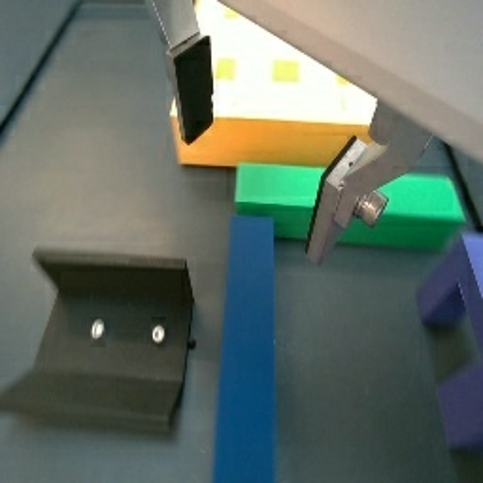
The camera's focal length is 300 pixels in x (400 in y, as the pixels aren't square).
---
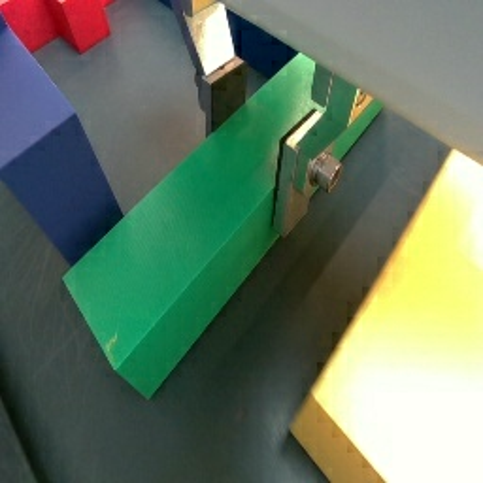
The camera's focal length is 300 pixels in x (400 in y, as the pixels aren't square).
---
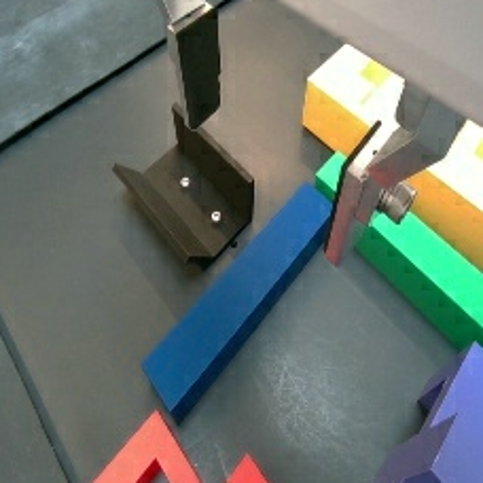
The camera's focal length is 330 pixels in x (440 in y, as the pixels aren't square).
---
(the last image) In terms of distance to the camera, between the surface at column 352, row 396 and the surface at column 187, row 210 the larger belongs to the surface at column 187, row 210.
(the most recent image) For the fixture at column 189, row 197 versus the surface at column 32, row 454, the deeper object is the fixture at column 189, row 197.
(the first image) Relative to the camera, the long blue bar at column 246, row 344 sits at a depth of 0.204 m.
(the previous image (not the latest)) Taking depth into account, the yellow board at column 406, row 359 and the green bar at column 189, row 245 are 0.074 m apart.
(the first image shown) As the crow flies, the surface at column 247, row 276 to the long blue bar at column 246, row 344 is 0.041 m.
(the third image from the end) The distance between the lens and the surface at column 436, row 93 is 0.062 m.
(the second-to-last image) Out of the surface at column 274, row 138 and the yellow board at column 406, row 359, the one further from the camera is the surface at column 274, row 138.
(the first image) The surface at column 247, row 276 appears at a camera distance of 0.227 m.
